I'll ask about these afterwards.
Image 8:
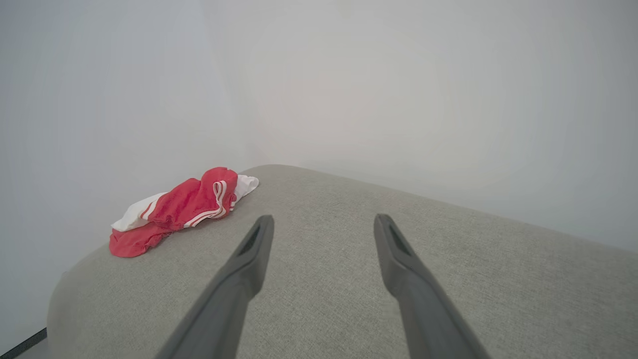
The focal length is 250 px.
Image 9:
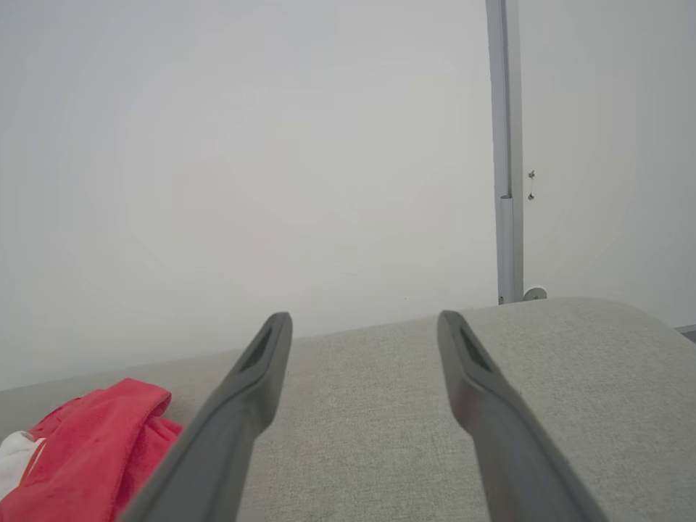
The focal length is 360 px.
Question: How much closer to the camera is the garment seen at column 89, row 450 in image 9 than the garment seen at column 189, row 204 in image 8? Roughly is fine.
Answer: 162 mm.

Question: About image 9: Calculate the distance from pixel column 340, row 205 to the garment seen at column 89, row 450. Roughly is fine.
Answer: 430 mm.

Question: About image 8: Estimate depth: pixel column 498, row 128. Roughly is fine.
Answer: 419 mm.

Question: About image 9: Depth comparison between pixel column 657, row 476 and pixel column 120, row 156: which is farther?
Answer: Pixel column 120, row 156.

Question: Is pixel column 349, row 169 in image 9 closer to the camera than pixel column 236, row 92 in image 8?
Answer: Yes.

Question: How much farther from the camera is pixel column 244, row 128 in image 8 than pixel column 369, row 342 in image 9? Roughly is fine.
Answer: 446 mm.

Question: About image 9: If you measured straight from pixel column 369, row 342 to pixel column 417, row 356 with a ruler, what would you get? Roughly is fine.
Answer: 67 mm.

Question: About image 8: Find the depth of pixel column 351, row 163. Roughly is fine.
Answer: 644 mm.

